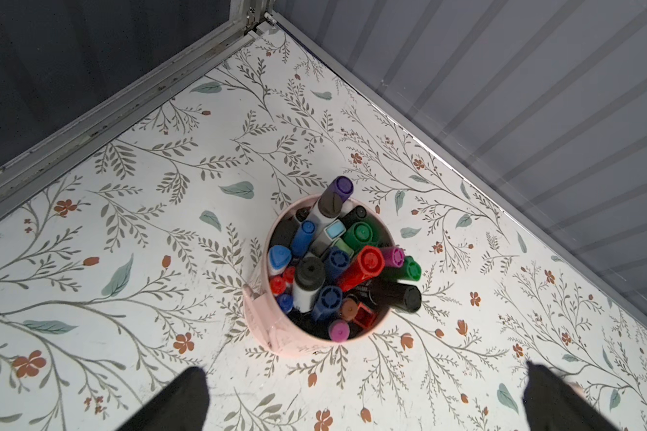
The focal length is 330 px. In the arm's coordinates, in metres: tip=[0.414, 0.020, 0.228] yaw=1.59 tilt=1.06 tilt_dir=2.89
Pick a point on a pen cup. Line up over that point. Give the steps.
Pen cup: at (294, 337)
Where the gripper would land: (248, 394)
Error right in the image: about 0.007 m
Error up in the image: about 0.027 m
Image right, in the arm's axes = (cos(yaw), sin(yaw)) = (cos(1.59), sin(1.59)) = (-0.019, 1.000)
Image up, in the arm's axes = (-sin(yaw), cos(yaw)) = (-1.000, -0.019)
Move = error right * image right + error up * image up = 0.007 * (-0.019, 1.000) + 0.027 * (-1.000, -0.019) = (-0.027, 0.006) m
Goal = tip + move = (0.414, 0.020) + (-0.027, 0.006) = (0.387, 0.026) m
Distance to move = sqrt((-0.027)^2 + 0.006^2) = 0.028 m
Lined up already (within 0.02 m)? 0.028 >= 0.02, so no
